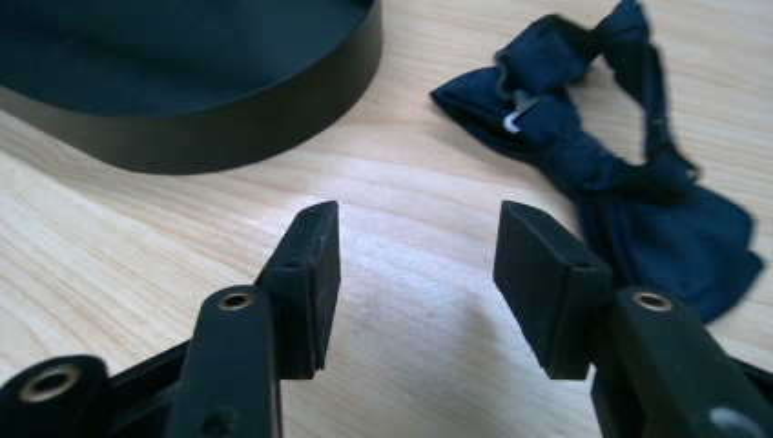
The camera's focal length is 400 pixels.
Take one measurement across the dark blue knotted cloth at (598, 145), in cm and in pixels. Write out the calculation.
Physical size ≈ 11.1 cm
Opposite edges: (523, 32), (714, 317)
Size in pixels = √((714 − 523)² + (317 − 32)²) = 343 px
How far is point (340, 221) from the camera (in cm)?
13.6
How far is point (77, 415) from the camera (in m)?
0.047
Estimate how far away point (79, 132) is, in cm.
13.5
